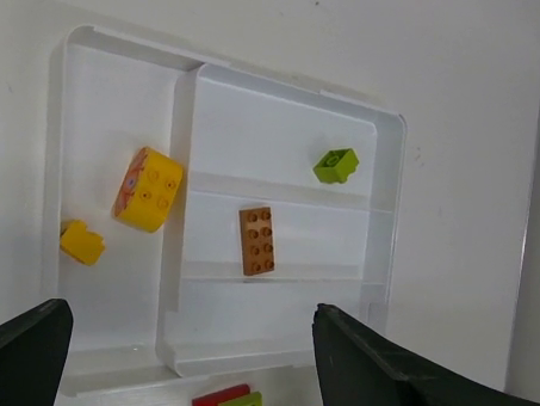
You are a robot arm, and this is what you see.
Laying a cloth over one half of the frame, left or right, which half leaves the yellow lego at (150, 186) uncovered? Answer: right
Which half, top or bottom, does the yellow lego at (150, 186) occupy after the frame is given a three-quarter turn anticlockwise? Answer: top
